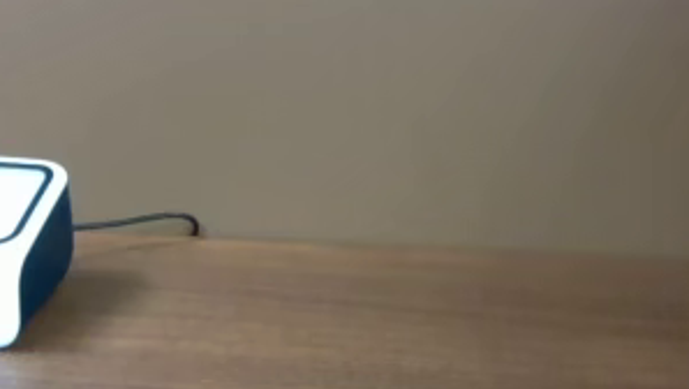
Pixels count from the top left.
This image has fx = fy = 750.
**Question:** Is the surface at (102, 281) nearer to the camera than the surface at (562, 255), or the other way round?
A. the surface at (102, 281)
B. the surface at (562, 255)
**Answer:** A

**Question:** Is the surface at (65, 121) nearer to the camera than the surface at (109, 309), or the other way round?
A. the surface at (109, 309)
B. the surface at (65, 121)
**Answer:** A

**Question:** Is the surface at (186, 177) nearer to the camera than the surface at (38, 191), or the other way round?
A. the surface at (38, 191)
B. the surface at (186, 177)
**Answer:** A

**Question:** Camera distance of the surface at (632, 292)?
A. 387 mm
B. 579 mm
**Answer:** B

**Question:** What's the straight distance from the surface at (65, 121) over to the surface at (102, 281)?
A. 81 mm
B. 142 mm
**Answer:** B

